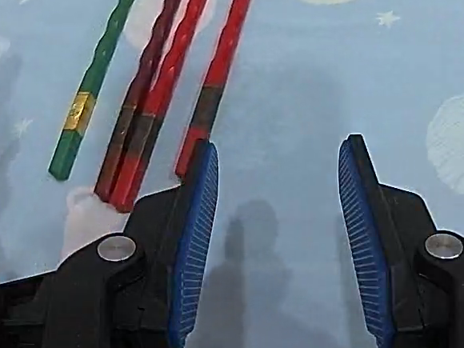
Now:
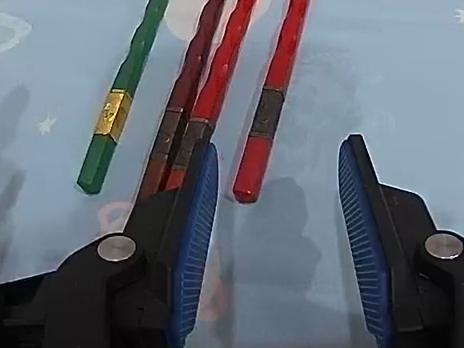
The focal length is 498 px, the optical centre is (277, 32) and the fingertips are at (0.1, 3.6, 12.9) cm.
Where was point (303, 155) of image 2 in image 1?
[234, 144]
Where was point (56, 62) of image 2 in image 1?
[31, 72]
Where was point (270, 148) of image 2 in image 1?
[207, 138]
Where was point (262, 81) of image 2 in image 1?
[202, 80]
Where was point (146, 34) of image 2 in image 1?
[108, 44]
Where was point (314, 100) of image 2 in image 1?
[246, 96]
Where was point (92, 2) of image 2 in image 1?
[62, 19]
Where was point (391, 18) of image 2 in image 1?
[319, 23]
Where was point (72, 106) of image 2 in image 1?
[45, 109]
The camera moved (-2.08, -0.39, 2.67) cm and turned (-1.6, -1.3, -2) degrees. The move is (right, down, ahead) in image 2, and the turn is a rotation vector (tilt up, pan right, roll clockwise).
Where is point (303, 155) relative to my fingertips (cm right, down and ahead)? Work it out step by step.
Same point in image 1: (234, 144)
Lens distortion: small
With the camera's turn undone = (234, 144) rotated by (1.6, 1.3, 2) degrees = (242, 128)
Parallax in x = 242 - 303 = -61 px
Pixels from centre = 242 - 277 = -35 px
Depth = (focal length * move right - pixels from centre * move ahead) / parallax = (498 * (-2.08) - (-35) * 2.67) / (-61) = (-1035.84 - (-93.45)) / (-61) = -942.39 / (-61) = 15.4 cm
Right of the camera = (x - centre x) * depth / focal length = (303 - 277) * 15.4 / 498 = 0.8 cm
Down from the camera = (y - centre y) * depth / focal length = (155 - 32) * 15.4 / 498 = 3.8 cm
Offset = (right, down, depth) - fingertips = (0.8, 3.8, 15.4) - (0.1, 3.6, 12.9) = (0.7, 0.2, 2.5) cm
Between the fingers? no
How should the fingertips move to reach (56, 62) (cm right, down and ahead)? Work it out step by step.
Same point in image 1: (31, 72)
Lens distortion: too large to triangulate
Depth by eye ≈ 19.8 cm
Right of the camera ≈ -9.5 cm
Down from the camera ≈ 1.3 cm
Offset = (right, down, depth) - fingertips = (-9.5, 1.3, 19.8) - (0.1, 3.6, 12.9) = (-9.6, -2.3, 6.9) cm
Between the fingers? no
